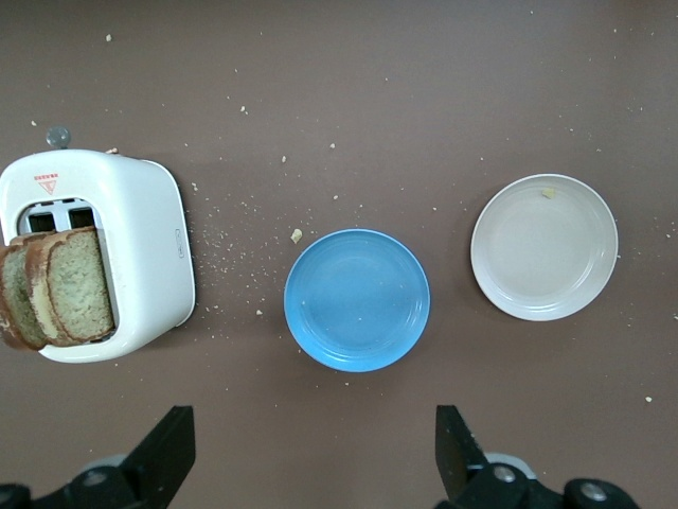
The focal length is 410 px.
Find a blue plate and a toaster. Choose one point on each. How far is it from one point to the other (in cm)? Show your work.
Blue plate: pixel (356, 288), depth ≈ 57.1 cm
Toaster: pixel (57, 190), depth ≈ 40.6 cm
Offset in the image plane ≈ 32.3 cm
Depth offset = 57.1 - 40.6 = 16.5 cm
Total distance = √(offset in the image plane² + depth offset²) = √(32.3² + 16.5²) = 36.3 cm
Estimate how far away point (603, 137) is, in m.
0.547
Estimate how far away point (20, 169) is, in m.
0.405
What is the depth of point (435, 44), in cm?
53.8
